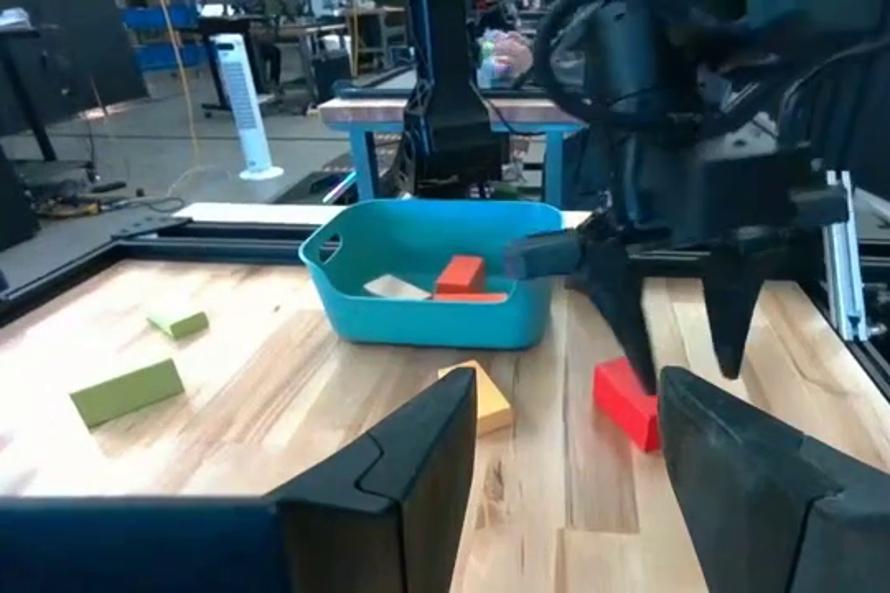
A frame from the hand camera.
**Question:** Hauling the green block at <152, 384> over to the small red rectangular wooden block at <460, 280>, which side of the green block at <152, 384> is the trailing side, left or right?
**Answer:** left

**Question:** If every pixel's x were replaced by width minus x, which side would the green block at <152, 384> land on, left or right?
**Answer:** right

